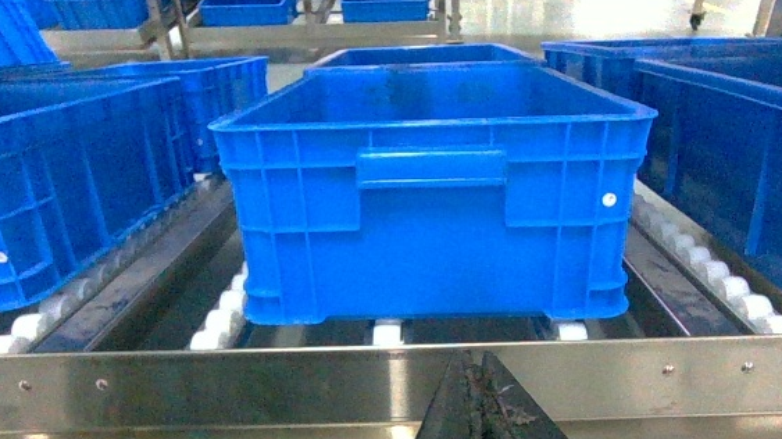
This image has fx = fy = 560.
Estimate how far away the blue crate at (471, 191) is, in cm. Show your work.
True size ~ 29.1 cm
Edge pixels: (235, 197), (631, 188)
Size in pixels = sqrt((631 - 235)**2 + (197 - 188)**2) = 396 px
Depth = focal length * true size / size in pixels = 560 * 29.1 / 396 = 41.2 cm
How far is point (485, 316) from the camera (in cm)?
44.8
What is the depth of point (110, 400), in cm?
40.8
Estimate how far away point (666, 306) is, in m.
0.426
